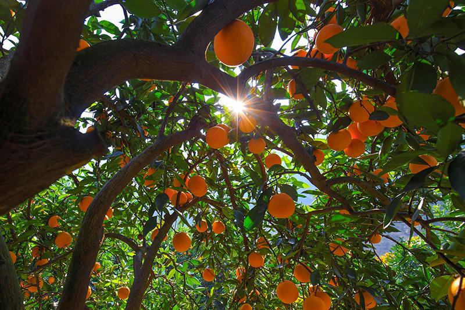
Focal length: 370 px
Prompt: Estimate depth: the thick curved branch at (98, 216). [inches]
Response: 37.5 in

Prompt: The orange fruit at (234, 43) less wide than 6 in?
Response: yes

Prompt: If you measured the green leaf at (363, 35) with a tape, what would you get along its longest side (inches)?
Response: 4.1 in

